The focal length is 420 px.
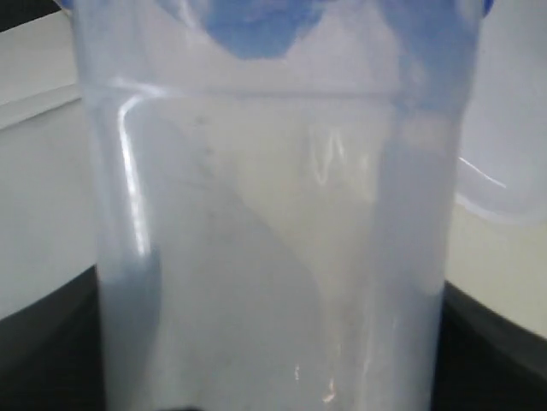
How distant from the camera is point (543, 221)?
7.59 inches

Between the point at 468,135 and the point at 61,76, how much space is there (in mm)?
554

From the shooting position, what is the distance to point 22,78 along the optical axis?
566 millimetres

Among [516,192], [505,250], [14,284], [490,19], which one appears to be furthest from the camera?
[14,284]

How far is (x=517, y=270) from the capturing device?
22.8 cm

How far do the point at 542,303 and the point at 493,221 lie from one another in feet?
0.188

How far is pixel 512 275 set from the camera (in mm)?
233

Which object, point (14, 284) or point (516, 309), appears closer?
point (516, 309)

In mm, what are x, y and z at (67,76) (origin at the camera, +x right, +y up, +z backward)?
(-280, 150, -583)

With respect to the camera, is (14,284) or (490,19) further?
(14,284)

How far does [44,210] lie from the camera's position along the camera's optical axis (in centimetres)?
49.1

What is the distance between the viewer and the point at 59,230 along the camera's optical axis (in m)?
0.479

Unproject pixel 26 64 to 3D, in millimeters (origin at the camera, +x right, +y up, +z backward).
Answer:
(-336, 166, -580)

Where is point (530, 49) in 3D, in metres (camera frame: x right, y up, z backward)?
(0.095, 0.050, -0.156)

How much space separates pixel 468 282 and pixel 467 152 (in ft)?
0.337

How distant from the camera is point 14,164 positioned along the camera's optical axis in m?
0.521

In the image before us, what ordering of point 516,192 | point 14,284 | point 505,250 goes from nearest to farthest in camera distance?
point 516,192
point 505,250
point 14,284

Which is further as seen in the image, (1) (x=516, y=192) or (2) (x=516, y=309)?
(2) (x=516, y=309)

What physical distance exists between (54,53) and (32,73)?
0.047 metres

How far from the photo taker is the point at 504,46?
0.534 feet

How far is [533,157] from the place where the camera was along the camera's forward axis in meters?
0.179

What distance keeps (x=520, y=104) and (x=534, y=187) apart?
39 millimetres

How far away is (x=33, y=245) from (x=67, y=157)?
0.389 feet
